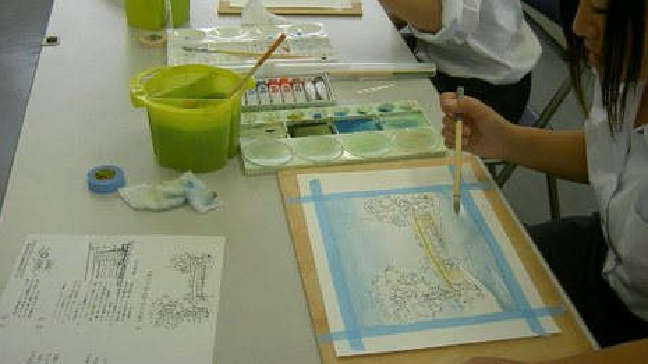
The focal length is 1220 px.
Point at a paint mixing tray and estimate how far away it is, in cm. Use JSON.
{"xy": [336, 135], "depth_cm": 175.2}
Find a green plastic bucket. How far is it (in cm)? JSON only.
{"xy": [190, 115], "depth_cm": 161.8}
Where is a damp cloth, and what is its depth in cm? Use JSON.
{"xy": [172, 194], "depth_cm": 160.1}
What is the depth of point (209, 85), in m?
1.730
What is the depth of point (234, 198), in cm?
162.4
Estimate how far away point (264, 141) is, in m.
1.730
